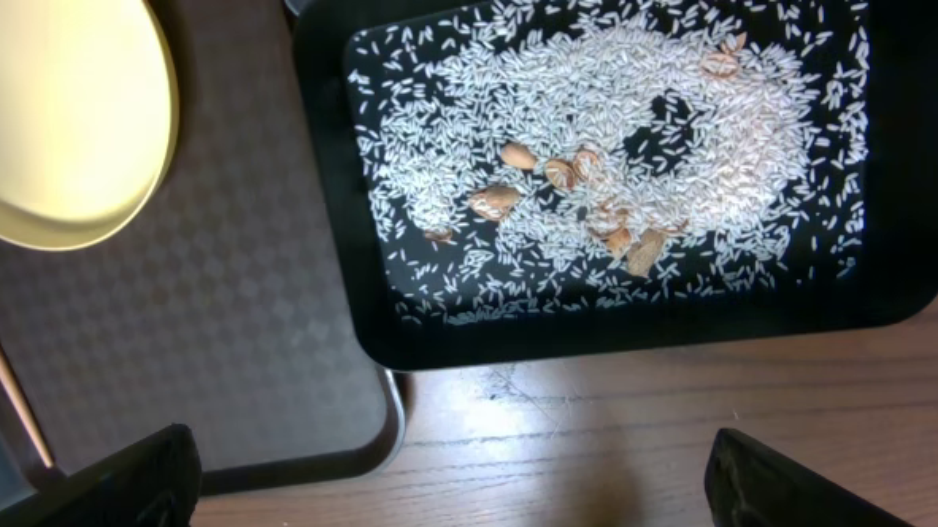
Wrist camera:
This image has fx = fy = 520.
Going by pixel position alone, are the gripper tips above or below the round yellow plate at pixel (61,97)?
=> below
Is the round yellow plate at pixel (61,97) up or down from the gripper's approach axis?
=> up
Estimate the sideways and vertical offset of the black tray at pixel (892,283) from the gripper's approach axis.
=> right 21.8 cm, then down 3.3 cm
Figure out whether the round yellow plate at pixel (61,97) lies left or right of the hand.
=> left
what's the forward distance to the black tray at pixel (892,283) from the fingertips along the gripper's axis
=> 15.7 cm
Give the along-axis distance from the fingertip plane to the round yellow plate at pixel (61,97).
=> 24.5 cm
